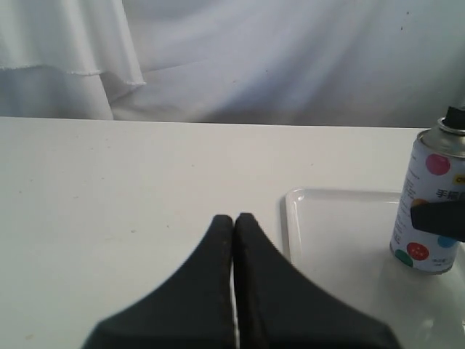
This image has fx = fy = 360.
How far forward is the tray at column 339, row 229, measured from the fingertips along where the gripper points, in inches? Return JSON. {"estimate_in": 11.1}
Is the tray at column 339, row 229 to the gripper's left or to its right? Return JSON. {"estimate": "right"}
